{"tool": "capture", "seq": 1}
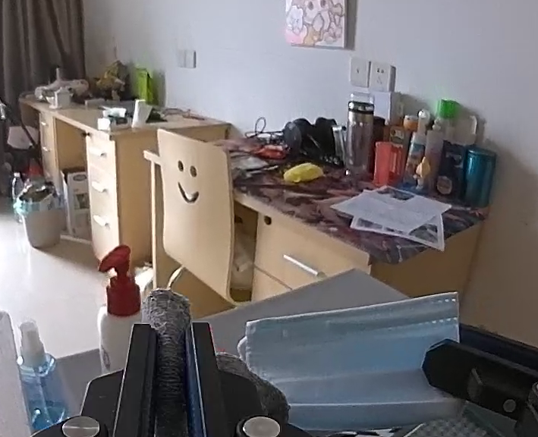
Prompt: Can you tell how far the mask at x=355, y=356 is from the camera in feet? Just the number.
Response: 0.6

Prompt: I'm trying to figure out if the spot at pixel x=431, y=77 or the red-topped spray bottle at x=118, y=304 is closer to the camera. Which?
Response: red-topped spray bottle at x=118, y=304

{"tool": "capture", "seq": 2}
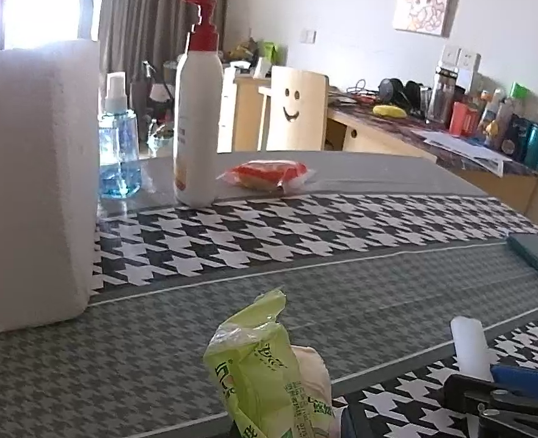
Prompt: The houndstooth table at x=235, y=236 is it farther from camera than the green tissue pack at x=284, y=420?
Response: Yes.

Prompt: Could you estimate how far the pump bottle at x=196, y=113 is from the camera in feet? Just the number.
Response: 1.1

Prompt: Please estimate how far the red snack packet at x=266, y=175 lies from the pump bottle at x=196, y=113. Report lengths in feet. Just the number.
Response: 0.4

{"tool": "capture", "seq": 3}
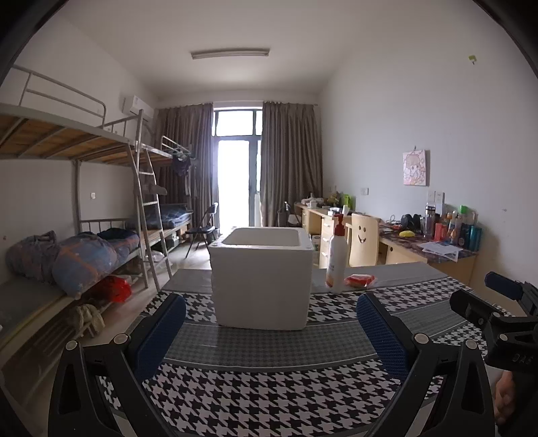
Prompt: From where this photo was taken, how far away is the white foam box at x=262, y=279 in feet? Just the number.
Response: 1.1

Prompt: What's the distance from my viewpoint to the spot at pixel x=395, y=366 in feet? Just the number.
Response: 0.2

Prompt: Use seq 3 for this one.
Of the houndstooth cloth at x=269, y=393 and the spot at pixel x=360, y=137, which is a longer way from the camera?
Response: spot at pixel x=360, y=137

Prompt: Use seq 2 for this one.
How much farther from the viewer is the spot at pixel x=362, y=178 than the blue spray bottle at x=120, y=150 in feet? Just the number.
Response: 0.5

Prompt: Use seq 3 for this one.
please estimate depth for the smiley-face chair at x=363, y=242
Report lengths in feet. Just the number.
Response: 4.3

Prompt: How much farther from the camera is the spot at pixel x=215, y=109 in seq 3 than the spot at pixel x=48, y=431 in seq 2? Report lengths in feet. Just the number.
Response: 11.2

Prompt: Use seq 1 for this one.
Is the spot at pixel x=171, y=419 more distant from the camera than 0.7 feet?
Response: No.

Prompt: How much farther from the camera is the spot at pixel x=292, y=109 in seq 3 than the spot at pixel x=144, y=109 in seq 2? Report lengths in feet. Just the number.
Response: 1.8

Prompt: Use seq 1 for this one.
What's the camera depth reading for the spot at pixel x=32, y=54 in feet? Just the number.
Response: 10.4

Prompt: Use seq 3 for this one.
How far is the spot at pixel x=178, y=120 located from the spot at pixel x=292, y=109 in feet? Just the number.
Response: 7.6

